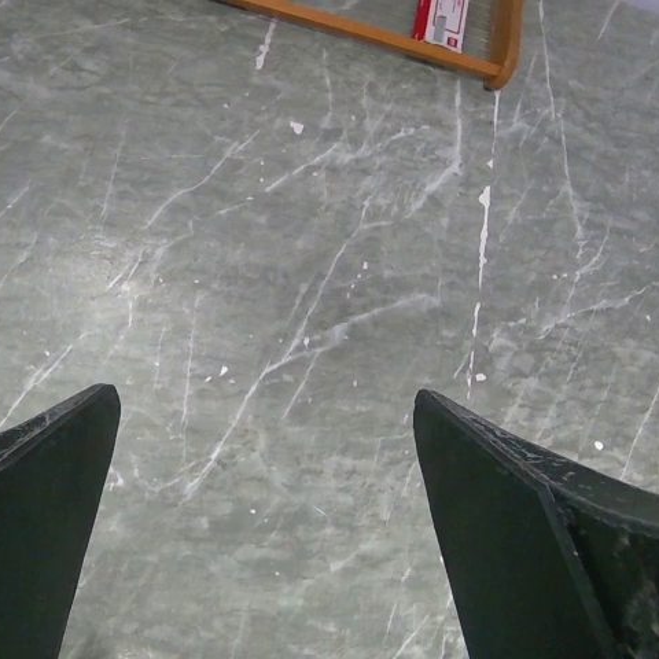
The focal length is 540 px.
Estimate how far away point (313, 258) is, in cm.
43.2
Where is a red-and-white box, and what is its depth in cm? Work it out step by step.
Pixel: (440, 24)
Edges: (417, 19), (464, 26)
Apparent size = sqrt((464 - 417)^2 + (26 - 19)^2) = 48 px
Real size ≈ 4.4 cm
Distance = focal length * real size / apparent size = 540 * 4.4 / 48 = 49.5 cm
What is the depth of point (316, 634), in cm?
36.1
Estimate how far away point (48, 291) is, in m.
0.391
